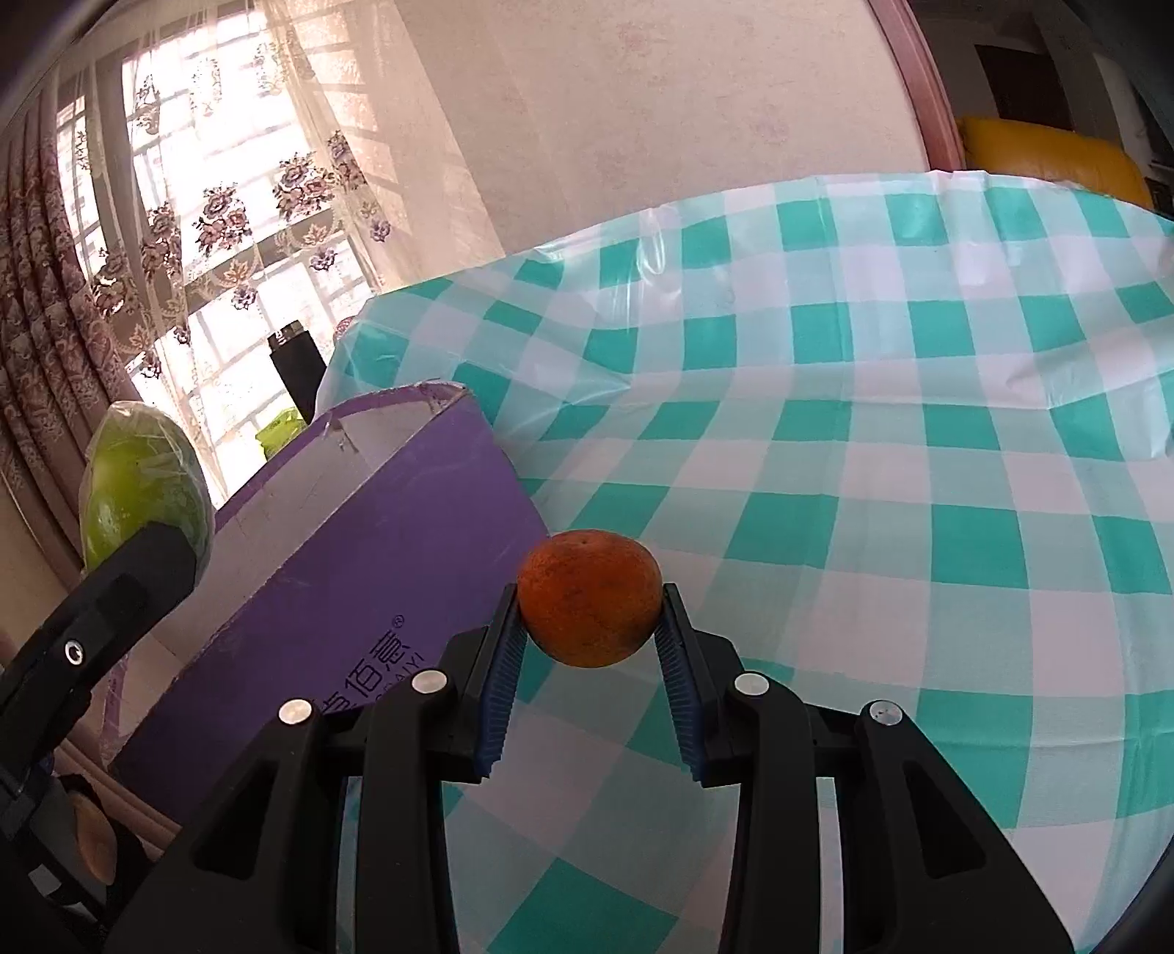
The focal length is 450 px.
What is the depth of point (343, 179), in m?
0.814
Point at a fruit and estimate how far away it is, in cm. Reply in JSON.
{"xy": [588, 588], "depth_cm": 10.3}
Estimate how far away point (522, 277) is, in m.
0.523
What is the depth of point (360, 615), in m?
0.187
